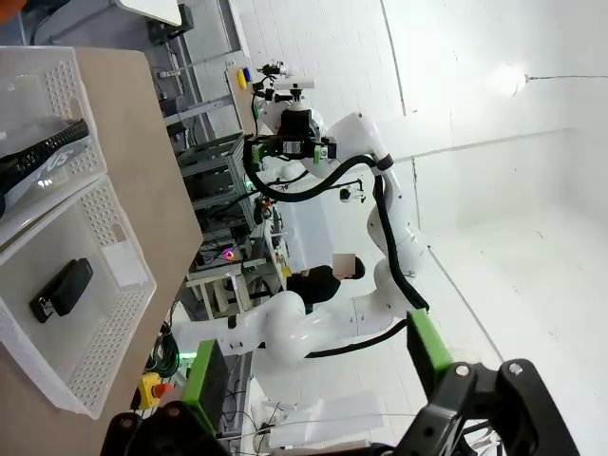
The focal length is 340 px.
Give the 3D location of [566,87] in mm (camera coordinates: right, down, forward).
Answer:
(3554, -1973, 3407)

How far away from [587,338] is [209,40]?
4.74 meters

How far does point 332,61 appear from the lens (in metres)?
3.54

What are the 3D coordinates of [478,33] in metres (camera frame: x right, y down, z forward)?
(2.062, -2.370, 3.251)

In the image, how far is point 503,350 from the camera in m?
2.55

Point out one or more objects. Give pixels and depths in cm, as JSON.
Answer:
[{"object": "stapler", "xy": [62, 288], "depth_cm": 35.2}]

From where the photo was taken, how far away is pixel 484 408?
0.291 ft

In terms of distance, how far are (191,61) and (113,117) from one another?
10.851 ft

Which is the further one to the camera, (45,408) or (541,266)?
(541,266)

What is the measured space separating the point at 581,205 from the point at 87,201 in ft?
17.70

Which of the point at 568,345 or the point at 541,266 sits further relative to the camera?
the point at 541,266

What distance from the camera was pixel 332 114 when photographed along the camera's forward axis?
384.5 cm

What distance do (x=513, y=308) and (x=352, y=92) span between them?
2.90 m

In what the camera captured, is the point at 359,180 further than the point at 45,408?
Yes

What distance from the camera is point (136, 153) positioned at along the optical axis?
712 mm

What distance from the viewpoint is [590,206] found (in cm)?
354.7

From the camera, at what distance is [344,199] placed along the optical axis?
391.3 cm

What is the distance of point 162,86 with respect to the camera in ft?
9.65
